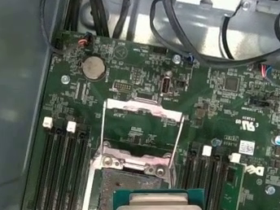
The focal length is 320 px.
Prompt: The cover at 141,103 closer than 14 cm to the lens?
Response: nope

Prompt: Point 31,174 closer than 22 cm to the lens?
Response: nope

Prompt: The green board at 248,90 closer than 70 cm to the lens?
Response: yep

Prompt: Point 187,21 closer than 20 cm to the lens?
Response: nope

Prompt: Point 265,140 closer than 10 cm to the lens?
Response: nope

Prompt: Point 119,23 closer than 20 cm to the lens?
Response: nope

